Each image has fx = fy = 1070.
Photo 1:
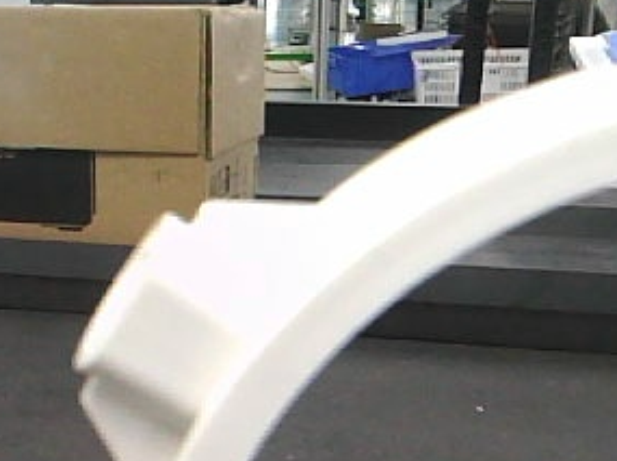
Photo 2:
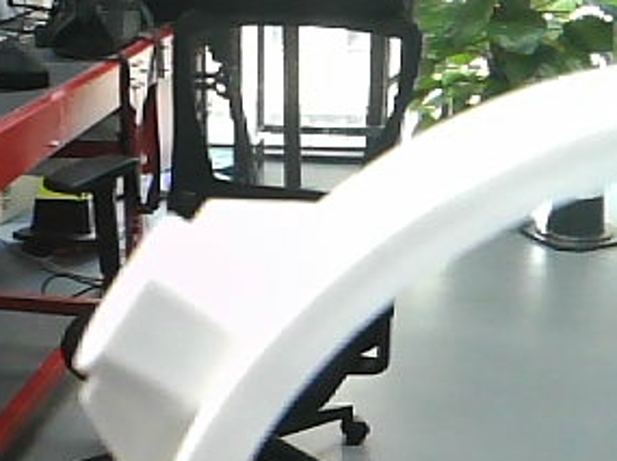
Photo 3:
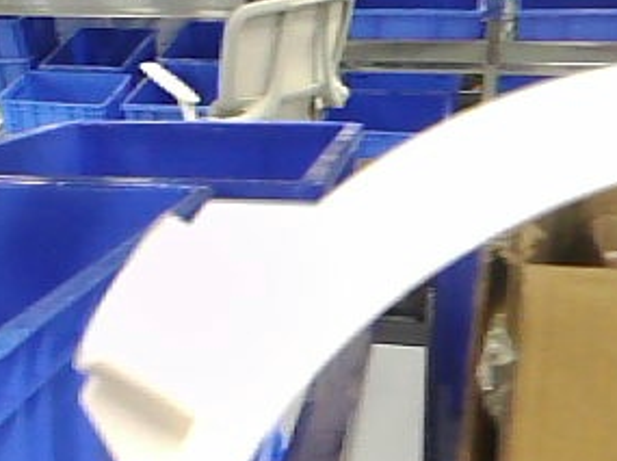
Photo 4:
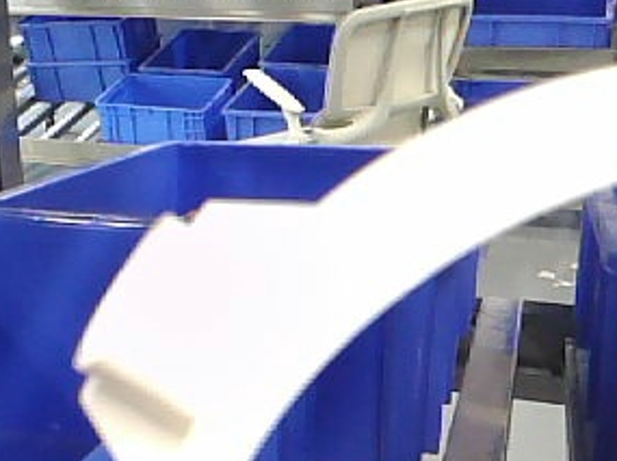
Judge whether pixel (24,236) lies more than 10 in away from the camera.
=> Yes.
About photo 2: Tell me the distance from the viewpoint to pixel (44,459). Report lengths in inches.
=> 82.2 in.
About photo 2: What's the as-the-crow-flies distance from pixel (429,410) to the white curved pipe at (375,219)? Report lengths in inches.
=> 89.1 in.
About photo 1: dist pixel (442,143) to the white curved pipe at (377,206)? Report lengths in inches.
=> 0.4 in.
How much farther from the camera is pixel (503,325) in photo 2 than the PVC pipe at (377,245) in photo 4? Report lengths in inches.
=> 102.4 in.
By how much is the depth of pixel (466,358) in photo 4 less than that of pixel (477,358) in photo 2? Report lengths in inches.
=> 67.1 in.
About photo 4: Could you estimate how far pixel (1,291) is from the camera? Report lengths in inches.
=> 27.9 in.
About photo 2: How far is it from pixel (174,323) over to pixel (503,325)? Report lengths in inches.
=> 104.8 in.
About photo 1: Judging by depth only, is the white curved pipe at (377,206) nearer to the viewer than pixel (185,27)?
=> Yes.
